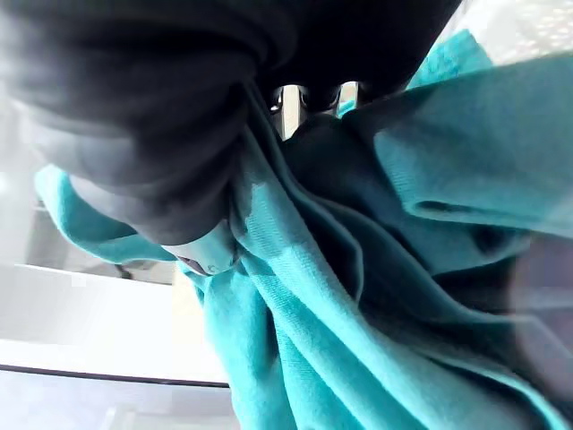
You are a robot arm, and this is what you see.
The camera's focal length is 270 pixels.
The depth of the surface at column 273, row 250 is 7.1 centimeters.
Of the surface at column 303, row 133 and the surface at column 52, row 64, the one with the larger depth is the surface at column 303, row 133.
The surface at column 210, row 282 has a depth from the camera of 10.6 centimeters.
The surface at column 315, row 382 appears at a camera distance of 8.7 centimeters.
